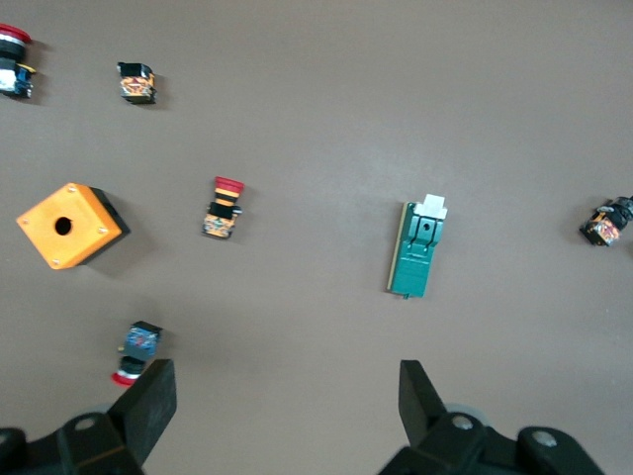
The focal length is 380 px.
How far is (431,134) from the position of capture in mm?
522

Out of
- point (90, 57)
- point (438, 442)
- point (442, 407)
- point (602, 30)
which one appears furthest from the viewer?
point (602, 30)

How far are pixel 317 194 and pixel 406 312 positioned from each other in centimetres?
20.2

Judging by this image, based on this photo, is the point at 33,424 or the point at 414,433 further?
the point at 33,424

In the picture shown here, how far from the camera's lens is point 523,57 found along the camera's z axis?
1.726ft

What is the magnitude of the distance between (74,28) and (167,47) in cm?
11.9

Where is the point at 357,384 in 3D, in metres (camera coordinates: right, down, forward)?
(0.053, 0.196, 0.526)

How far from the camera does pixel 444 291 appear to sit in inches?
20.81

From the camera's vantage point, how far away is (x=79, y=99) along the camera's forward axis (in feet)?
1.620

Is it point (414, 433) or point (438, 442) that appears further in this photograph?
point (414, 433)

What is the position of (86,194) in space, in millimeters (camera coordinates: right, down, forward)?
(-273, -56, 447)

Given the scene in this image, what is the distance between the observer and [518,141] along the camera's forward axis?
1.736ft

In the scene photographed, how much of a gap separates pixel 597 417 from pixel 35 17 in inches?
36.80

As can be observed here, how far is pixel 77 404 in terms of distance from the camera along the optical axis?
50.7 centimetres

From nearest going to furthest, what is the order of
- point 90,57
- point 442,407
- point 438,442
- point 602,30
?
point 438,442
point 442,407
point 90,57
point 602,30

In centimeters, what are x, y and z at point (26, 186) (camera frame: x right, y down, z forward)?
(-38.1, -7.2, 49.4)

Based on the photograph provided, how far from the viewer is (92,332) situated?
50.4 cm

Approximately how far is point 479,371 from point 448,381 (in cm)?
4.6

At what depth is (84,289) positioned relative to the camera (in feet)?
1.647

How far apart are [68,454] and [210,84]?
0.492 m

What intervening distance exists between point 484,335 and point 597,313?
0.170 m

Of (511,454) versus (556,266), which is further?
(556,266)

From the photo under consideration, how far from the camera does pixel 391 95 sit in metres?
0.517
